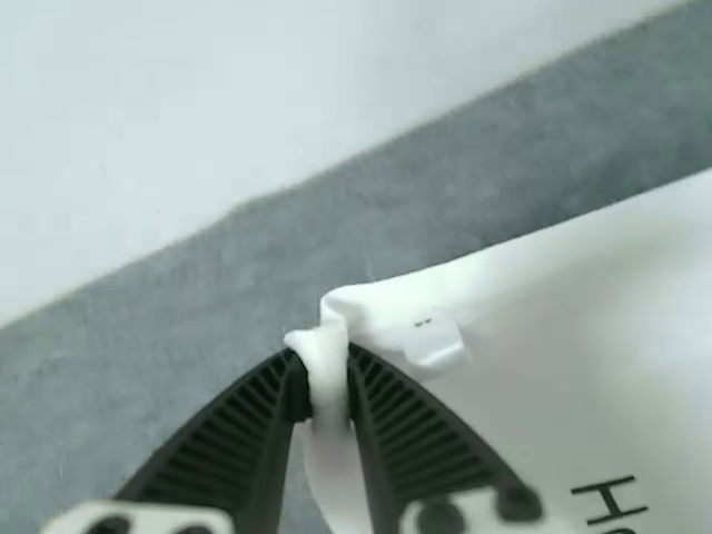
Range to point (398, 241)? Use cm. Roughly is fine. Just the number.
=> 32
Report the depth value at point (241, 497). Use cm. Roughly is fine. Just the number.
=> 8
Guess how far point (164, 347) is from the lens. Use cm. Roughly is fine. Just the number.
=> 35
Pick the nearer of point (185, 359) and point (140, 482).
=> point (140, 482)
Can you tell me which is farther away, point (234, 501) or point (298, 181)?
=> point (298, 181)
